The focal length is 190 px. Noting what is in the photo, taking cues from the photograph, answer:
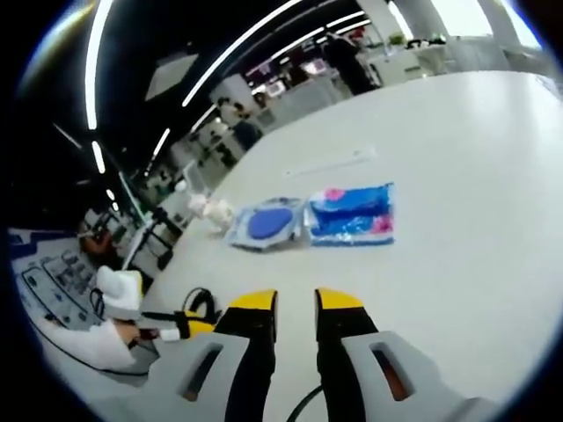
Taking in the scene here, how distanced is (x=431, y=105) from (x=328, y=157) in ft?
1.166

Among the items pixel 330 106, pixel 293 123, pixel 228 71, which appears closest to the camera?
pixel 330 106

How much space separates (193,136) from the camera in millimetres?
4209

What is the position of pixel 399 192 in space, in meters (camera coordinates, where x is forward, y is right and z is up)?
(0.250, 0.165, 0.020)

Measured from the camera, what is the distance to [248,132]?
3422mm

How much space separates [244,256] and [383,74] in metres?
3.008

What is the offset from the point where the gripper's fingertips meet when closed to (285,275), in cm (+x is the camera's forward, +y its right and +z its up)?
(13.6, -2.0, -4.8)

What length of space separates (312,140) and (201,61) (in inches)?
156.76

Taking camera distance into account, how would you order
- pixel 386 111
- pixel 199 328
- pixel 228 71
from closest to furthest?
pixel 199 328
pixel 386 111
pixel 228 71

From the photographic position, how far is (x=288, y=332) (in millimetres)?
191

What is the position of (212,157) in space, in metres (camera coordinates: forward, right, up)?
(4.442, -2.065, 1.259)

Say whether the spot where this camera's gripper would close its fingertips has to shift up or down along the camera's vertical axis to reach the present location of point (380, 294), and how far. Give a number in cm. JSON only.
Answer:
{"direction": "down", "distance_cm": 4.1}

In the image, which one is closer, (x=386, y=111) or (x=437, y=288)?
(x=437, y=288)

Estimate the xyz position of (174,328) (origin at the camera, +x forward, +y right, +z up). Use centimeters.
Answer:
(19.0, -17.4, -18.2)

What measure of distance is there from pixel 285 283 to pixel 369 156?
297 millimetres

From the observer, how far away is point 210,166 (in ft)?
14.620

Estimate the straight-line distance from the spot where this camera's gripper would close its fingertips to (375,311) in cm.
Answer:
10.0

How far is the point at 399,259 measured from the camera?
18.4 centimetres

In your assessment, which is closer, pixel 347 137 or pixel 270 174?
pixel 347 137

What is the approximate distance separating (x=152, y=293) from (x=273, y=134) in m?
0.988

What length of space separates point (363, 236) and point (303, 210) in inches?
4.15

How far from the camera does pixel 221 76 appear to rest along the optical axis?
132.64 inches

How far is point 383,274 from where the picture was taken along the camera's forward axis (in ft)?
0.602

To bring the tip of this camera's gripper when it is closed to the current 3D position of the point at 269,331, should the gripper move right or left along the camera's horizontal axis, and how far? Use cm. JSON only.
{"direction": "left", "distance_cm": 2.0}

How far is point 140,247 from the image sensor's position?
1.865ft

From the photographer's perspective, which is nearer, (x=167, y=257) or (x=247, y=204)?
(x=247, y=204)

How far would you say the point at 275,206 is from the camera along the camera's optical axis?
0.400 meters
